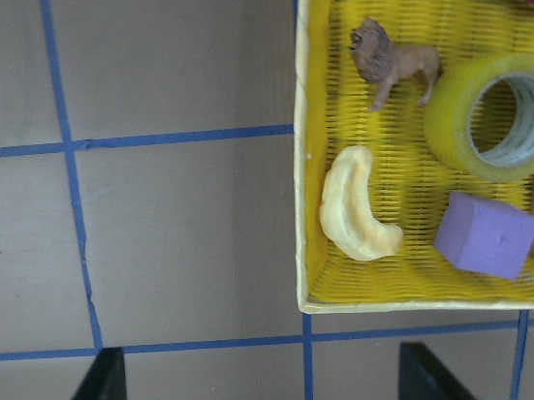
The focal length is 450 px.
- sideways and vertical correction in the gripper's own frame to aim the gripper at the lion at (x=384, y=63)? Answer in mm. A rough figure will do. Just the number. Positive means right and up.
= [+124, +146]
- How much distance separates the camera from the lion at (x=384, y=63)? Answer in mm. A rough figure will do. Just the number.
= 392
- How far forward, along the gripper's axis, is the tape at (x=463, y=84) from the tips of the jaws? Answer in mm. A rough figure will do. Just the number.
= 240
